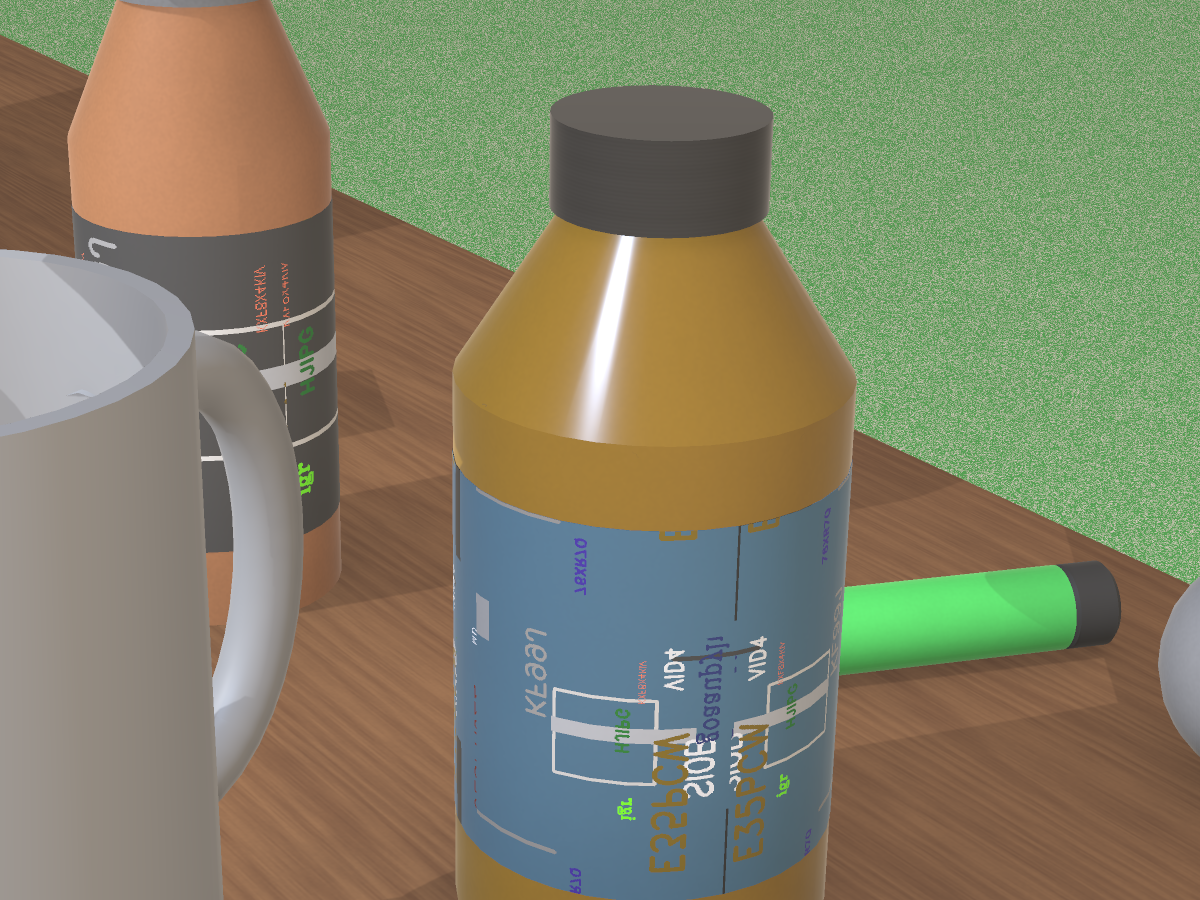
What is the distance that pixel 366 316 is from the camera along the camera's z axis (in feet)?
1.980

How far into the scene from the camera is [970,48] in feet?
14.283

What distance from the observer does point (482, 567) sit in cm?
32.6

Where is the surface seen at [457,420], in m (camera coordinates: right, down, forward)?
(-0.020, -0.004, 0.326)

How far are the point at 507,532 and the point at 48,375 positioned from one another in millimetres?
64

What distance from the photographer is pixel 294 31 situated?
438.4 centimetres

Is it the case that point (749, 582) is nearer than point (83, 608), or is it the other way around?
point (83, 608)

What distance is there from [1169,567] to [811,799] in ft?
6.605

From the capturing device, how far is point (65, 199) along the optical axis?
0.695 metres

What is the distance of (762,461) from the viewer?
1.018ft

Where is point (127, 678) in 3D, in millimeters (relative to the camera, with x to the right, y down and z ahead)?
(-53, 25, 264)

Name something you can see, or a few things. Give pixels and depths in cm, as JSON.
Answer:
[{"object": "mug", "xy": [129, 584], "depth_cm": 26.0}]

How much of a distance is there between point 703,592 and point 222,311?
13.9cm

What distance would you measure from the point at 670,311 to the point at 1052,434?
2341mm

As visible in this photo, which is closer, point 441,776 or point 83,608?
point 83,608

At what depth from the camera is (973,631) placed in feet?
1.393

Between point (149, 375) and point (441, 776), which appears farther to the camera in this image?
point (441, 776)

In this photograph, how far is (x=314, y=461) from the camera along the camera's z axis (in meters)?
0.441
